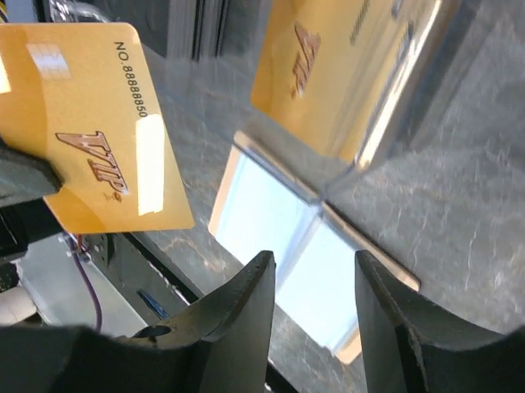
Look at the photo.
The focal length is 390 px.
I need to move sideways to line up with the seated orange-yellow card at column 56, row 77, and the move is 7.8 cm to the left.
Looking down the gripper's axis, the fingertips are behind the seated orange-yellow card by 2.4 cm.
